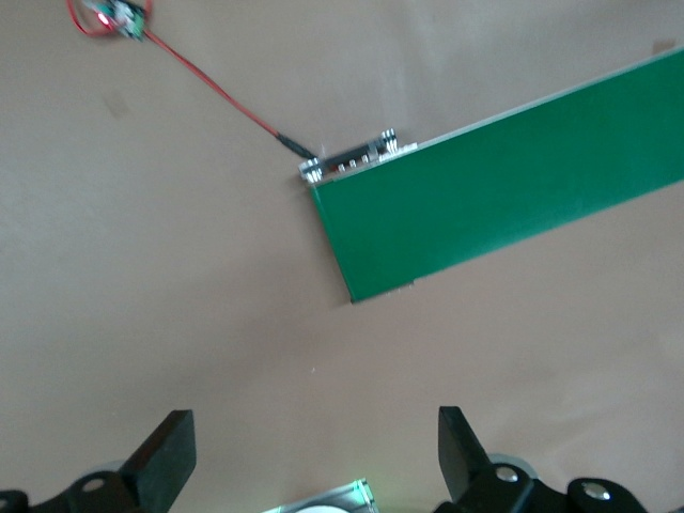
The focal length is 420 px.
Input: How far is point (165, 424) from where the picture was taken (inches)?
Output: 5.4 in
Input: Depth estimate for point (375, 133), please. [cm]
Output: 53.1 cm
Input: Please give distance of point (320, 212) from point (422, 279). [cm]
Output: 18.7 cm
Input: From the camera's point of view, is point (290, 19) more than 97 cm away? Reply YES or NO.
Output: NO
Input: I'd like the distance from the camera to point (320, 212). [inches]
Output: 19.2 in
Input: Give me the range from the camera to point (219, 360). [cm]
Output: 59.8 cm
